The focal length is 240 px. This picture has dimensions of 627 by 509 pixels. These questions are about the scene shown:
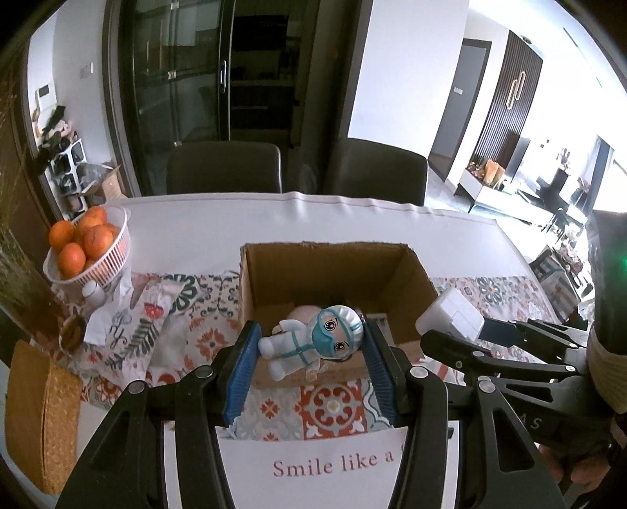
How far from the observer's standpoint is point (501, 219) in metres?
2.20

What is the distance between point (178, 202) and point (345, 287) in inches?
20.23

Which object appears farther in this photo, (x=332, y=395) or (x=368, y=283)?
(x=368, y=283)

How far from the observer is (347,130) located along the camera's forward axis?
1.25 meters

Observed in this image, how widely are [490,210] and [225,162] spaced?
285.5 centimetres

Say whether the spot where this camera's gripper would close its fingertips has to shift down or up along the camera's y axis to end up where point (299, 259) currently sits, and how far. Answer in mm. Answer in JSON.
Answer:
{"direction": "up", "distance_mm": 44}

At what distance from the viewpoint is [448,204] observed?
7.631 feet

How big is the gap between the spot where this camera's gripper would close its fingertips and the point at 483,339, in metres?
0.14

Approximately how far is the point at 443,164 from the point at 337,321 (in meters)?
3.71

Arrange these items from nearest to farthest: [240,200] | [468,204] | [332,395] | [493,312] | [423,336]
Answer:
[423,336] < [332,395] < [493,312] < [240,200] < [468,204]

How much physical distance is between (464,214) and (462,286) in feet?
1.24

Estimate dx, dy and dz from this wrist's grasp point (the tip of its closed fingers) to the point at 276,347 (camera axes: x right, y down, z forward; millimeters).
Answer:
(-16, 3, -23)

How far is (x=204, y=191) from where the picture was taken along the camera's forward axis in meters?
0.65

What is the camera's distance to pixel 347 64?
3.235ft

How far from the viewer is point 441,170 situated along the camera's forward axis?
293.2 centimetres

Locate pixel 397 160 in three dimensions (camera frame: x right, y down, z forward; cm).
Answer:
(31.5, -38.7, 78.0)

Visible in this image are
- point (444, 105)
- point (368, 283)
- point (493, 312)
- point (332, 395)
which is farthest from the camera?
point (444, 105)

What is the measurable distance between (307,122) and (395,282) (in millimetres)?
1428

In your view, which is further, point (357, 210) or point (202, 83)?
point (202, 83)

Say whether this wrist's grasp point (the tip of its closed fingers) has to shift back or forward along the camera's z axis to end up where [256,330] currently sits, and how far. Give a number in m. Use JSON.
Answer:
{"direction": "back", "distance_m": 0.019}

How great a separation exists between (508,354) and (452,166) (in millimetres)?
2877

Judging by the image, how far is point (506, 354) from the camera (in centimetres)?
37.8

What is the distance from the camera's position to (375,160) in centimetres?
78.2

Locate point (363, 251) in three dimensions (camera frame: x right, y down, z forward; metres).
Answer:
(0.071, -0.020, 0.324)

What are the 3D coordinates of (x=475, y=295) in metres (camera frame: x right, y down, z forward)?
(0.400, 0.070, 0.485)

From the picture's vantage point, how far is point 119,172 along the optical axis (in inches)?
47.45

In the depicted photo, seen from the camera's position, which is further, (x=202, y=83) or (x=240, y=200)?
(x=202, y=83)
